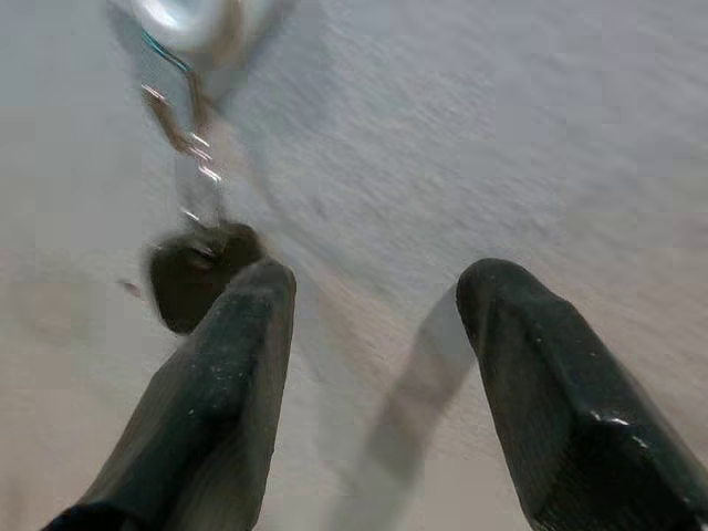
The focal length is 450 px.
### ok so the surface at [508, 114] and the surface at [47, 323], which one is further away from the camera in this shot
the surface at [47, 323]

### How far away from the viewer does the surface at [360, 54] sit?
3.7 inches

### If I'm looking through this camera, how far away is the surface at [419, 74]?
3.6 inches

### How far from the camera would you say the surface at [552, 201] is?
3.6 inches

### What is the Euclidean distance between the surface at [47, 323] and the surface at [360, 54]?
7.0 inches

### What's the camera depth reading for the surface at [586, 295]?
3.7 inches

